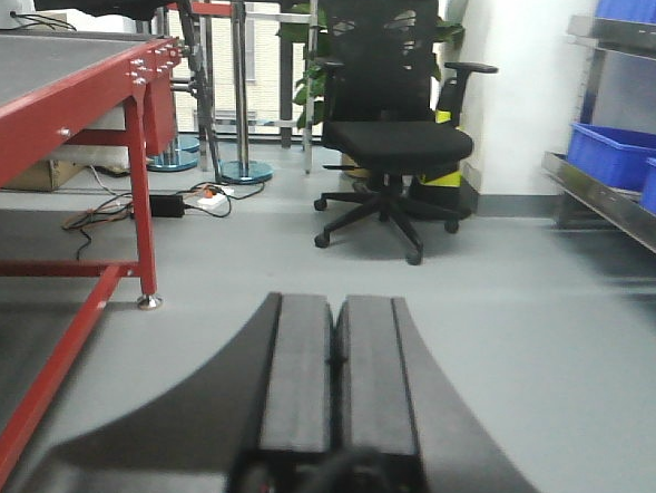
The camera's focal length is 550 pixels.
| depth at the surface at (418, 138) | 7 feet |
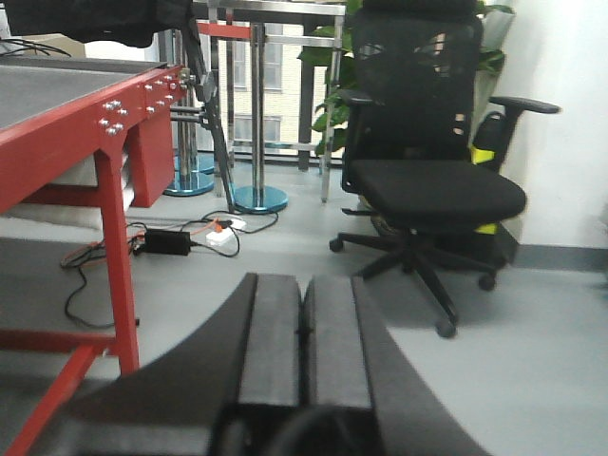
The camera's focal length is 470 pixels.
| depth at the surface at (300, 269) | 6 feet |
